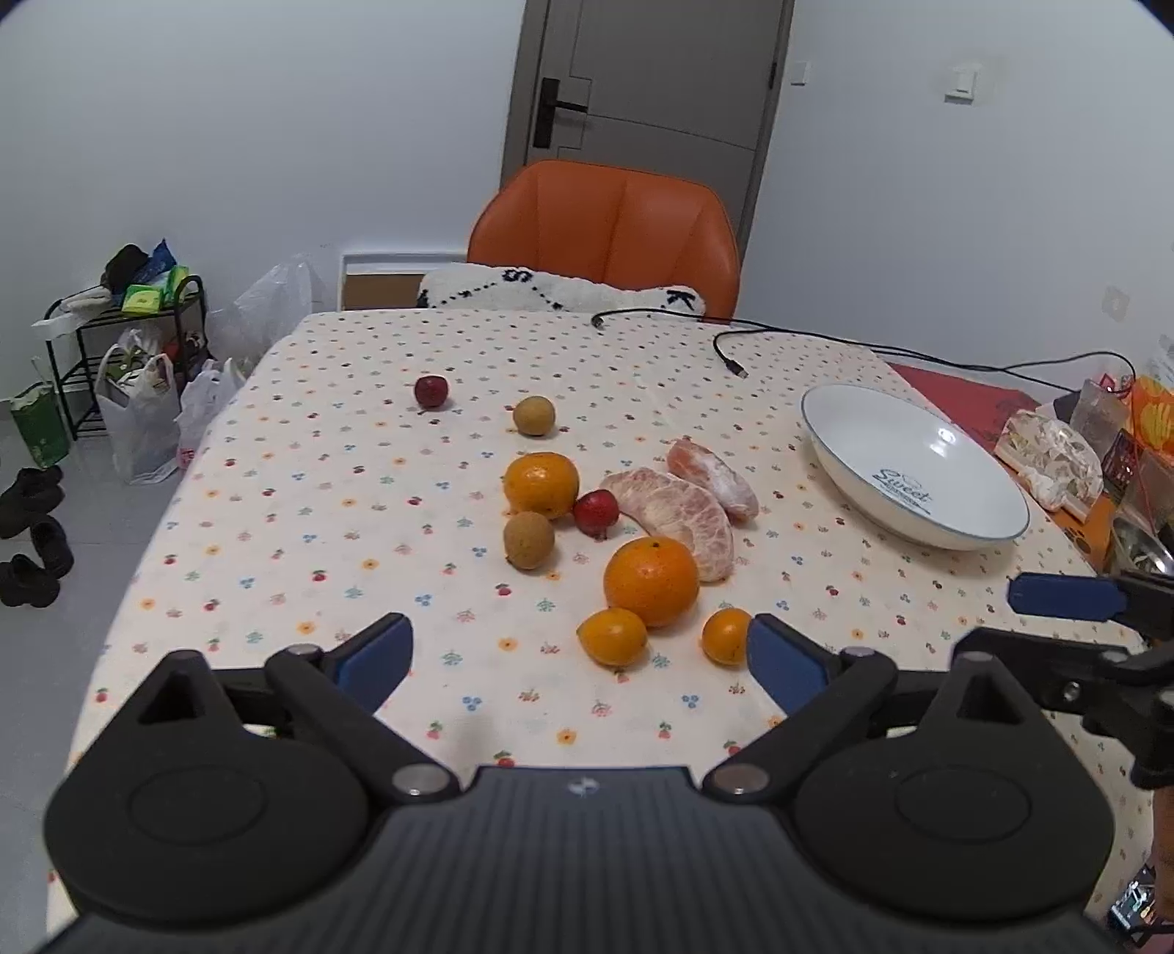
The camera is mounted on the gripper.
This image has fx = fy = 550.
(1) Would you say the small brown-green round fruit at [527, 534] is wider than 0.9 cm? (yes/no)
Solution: yes
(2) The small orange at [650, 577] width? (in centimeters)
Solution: 4.2
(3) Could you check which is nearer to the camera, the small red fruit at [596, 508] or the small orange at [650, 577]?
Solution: small orange
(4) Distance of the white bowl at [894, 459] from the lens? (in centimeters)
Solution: 40.3
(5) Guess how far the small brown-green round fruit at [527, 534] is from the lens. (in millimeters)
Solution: 252
